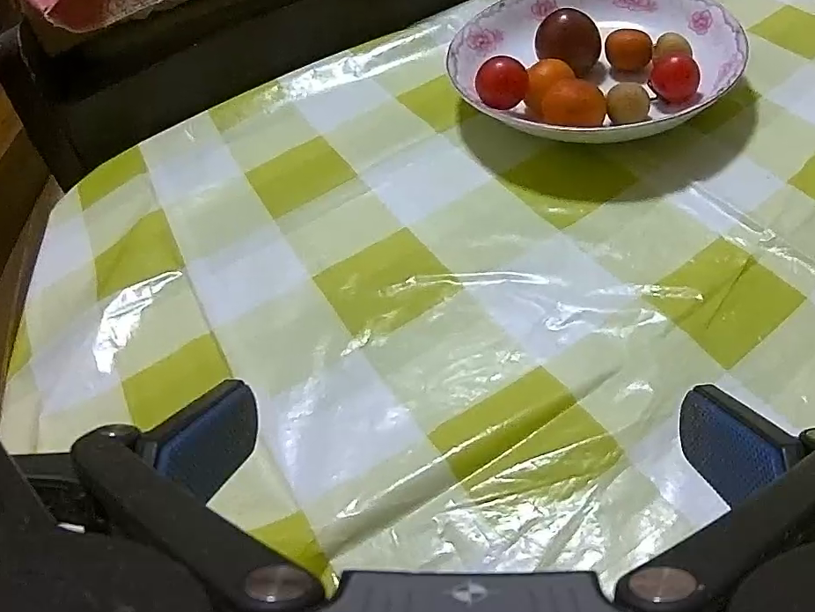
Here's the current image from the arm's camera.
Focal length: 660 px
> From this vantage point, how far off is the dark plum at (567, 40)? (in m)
Roughly 0.384m.
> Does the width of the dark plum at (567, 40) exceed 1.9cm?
Yes.
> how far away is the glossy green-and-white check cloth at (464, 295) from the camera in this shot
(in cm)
Roughly 30.1cm.
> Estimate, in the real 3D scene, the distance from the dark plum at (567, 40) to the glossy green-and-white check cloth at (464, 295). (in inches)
Roughly 7.1in.
